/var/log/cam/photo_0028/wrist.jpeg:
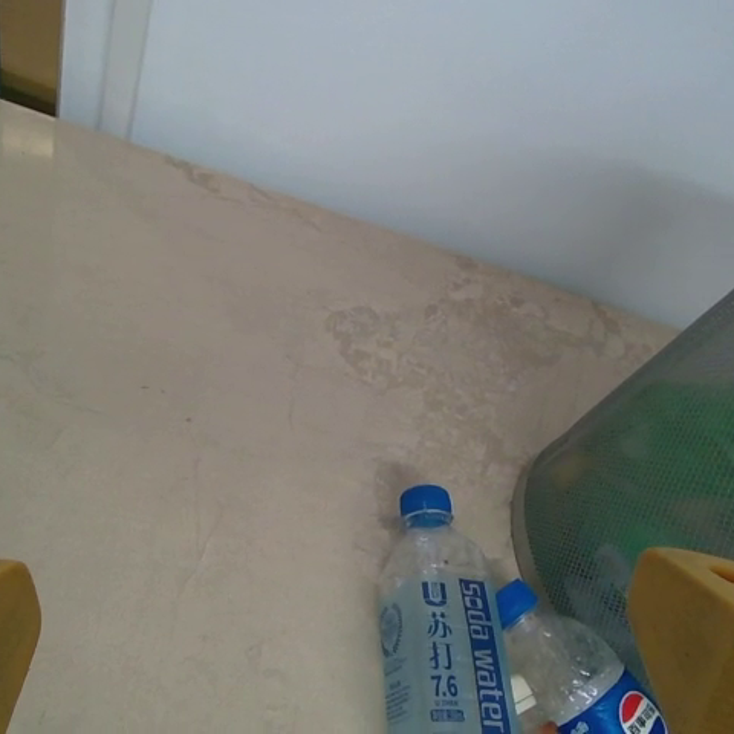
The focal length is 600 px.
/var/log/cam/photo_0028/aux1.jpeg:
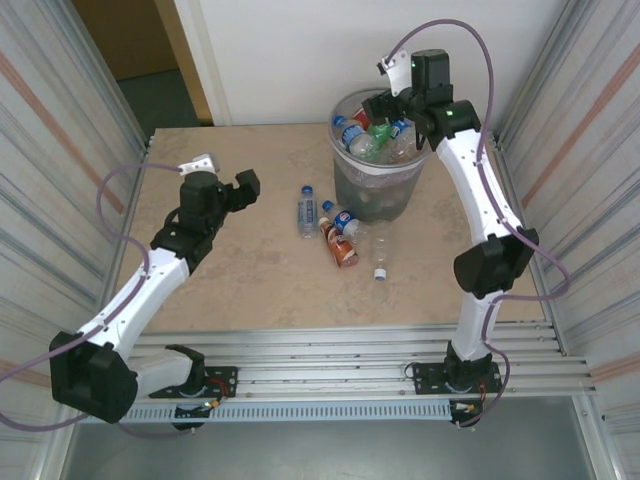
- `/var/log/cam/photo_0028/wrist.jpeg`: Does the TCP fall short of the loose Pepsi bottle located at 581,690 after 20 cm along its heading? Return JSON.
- {"estimate": false}
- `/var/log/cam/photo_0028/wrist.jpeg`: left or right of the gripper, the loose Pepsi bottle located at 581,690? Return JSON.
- {"estimate": "right"}
